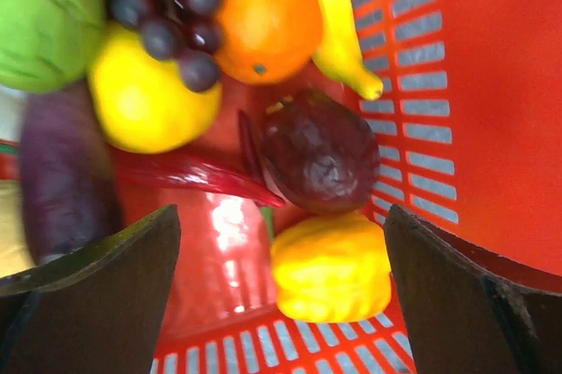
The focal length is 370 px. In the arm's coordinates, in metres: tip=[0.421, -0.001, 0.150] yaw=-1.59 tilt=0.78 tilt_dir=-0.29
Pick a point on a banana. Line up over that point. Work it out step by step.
Banana: pixel (337, 56)
Going straight down, the gripper lands at: (243, 172)
Error right in the picture ~ 0.062 m
Error up in the picture ~ 0.077 m
Picture right, in the arm's axes = (cos(yaw), sin(yaw)) = (cos(-1.59), sin(-1.59)) = (-0.019, -1.000)
Picture up, in the arm's axes = (-sin(yaw), cos(yaw)) = (1.000, -0.019)
Move = error right * picture right + error up * picture up = 0.062 * (-0.019, -1.000) + 0.077 * (1.000, -0.019) = (0.076, -0.063) m
New position = tip + move = (0.421, -0.001) + (0.076, -0.063) = (0.497, -0.064) m
Distance to move = sqrt(0.076**2 + (-0.063)**2) = 0.099 m
Lined up to begin with (within 0.02 m)? 0.099 >= 0.02, so no
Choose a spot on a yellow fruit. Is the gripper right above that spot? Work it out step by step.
Yellow fruit: pixel (155, 115)
Going straight down, the gripper lands at: (243, 172)
Error right in the picture ~ -0.053 m
Error up in the picture ~ 0.039 m
Picture right, in the arm's axes = (cos(yaw), sin(yaw)) = (cos(-1.59), sin(-1.59)) = (-0.019, -1.000)
Picture up, in the arm's axes = (-sin(yaw), cos(yaw)) = (1.000, -0.019)
Move = error right * picture right + error up * picture up = -0.053 * (-0.019, -1.000) + 0.039 * (1.000, -0.019) = (0.040, 0.052) m
New position = tip + move = (0.421, -0.001) + (0.040, 0.052) = (0.461, 0.051) m
Distance to move = sqrt(0.040**2 + 0.052**2) = 0.066 m
Lined up (within 0.02 m)? 0.066 >= 0.02, so no
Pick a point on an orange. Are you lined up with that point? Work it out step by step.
Orange: pixel (268, 14)
Going straight down, the gripper lands at: (243, 172)
Error right in the picture ~ 0.010 m
Error up in the picture ~ 0.095 m
Picture right, in the arm's axes = (cos(yaw), sin(yaw)) = (cos(-1.59), sin(-1.59)) = (-0.019, -1.000)
Picture up, in the arm's axes = (-sin(yaw), cos(yaw)) = (1.000, -0.019)
Move = error right * picture right + error up * picture up = 0.010 * (-0.019, -1.000) + 0.095 * (1.000, -0.019) = (0.095, -0.012) m
New position = tip + move = (0.421, -0.001) + (0.095, -0.012) = (0.516, -0.013) m
Distance to move = sqrt(0.095**2 + (-0.012)**2) = 0.096 m
Lined up (within 0.02 m)? 0.096 >= 0.02, so no
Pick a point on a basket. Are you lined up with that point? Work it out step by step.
Basket: pixel (505, 46)
Going straight down, the gripper lands at: (243, 172)
Error right in the picture ~ 0.097 m
Error up in the picture ~ 0.068 m
Picture right, in the arm's axes = (cos(yaw), sin(yaw)) = (cos(-1.59), sin(-1.59)) = (-0.019, -1.000)
Picture up, in the arm's axes = (-sin(yaw), cos(yaw)) = (1.000, -0.019)
Move = error right * picture right + error up * picture up = 0.097 * (-0.019, -1.000) + 0.068 * (1.000, -0.019) = (0.066, -0.098) m
New position = tip + move = (0.421, -0.001) + (0.066, -0.098) = (0.487, -0.099) m
Distance to move = sqrt(0.066**2 + (-0.098)**2) = 0.118 m
Lined up (within 0.02 m)? 0.118 >= 0.02, so no
